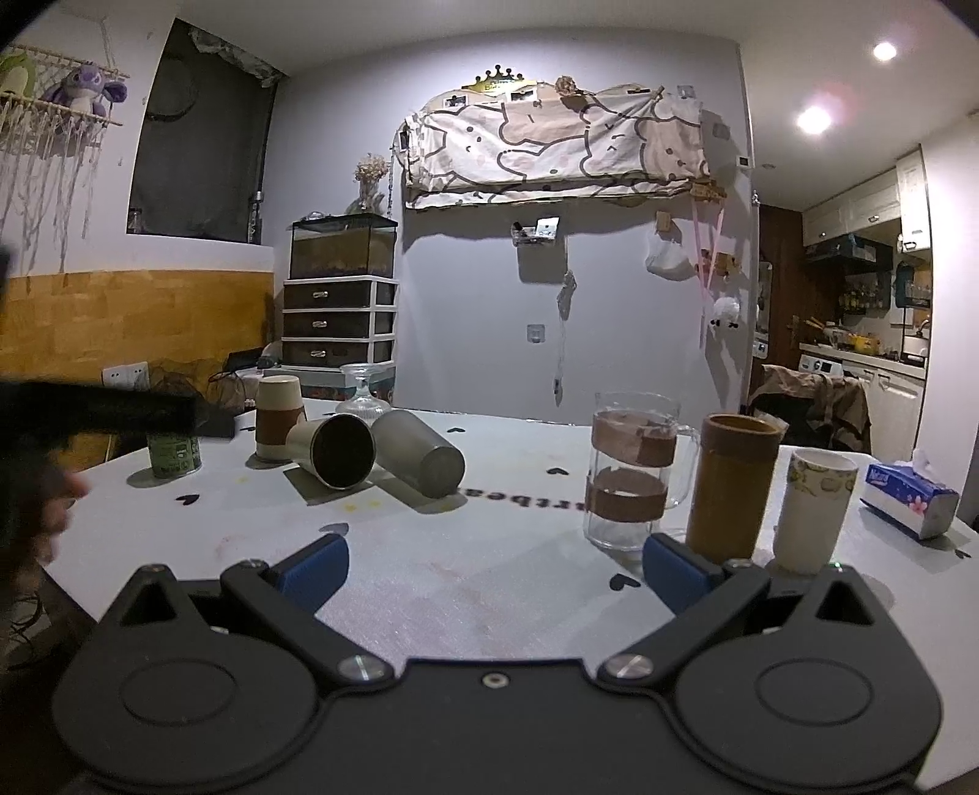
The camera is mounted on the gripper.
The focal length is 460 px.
Prompt: To touch the paper cup located at (820, 476) and then the metal cup located at (413, 451), should the gripper travel to the left or right?
Response: Left.

Prompt: If the camera turned away from the brown mug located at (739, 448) by mistake, from which edge of the view would the brown mug leave, left or right?
Response: Right.

Prompt: Viewed from the camera, which direction does the brown mug move if it trades places with the metal cup located at (413, 451): left or right?
Response: Left.

